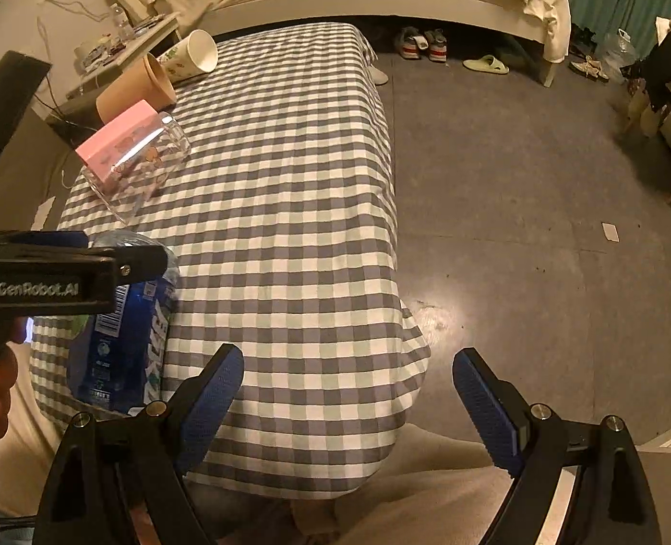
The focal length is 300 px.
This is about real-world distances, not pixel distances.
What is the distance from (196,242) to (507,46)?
6.097ft

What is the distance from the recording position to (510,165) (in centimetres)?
82.3

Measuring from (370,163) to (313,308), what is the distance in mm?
124

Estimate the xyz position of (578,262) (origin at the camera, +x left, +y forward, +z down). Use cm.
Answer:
(-73.2, 67.2, -2.7)

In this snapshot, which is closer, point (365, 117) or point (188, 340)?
point (188, 340)

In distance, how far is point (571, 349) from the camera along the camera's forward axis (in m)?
0.587

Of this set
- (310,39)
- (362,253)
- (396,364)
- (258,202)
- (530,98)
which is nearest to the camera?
(396,364)

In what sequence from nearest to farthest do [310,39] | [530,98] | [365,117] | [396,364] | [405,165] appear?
[396,364], [365,117], [310,39], [405,165], [530,98]

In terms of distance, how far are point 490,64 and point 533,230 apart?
0.963 m

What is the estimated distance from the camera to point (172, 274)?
18.6 cm

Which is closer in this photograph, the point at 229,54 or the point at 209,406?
the point at 209,406

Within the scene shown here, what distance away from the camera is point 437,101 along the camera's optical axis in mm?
971

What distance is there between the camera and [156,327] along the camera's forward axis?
0.164 meters

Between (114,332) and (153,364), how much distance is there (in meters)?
0.035

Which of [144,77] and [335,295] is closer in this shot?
[335,295]

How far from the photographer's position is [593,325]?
1.961 feet

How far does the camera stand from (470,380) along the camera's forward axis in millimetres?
90

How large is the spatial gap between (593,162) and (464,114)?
0.605 meters

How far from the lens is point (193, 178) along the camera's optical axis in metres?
0.243

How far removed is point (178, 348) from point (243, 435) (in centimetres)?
7.6

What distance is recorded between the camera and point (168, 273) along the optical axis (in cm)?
17.8

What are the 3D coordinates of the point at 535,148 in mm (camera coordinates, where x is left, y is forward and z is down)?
(-743, 847, -465)

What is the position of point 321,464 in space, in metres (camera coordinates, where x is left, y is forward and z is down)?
(0.009, 0.148, 0.113)
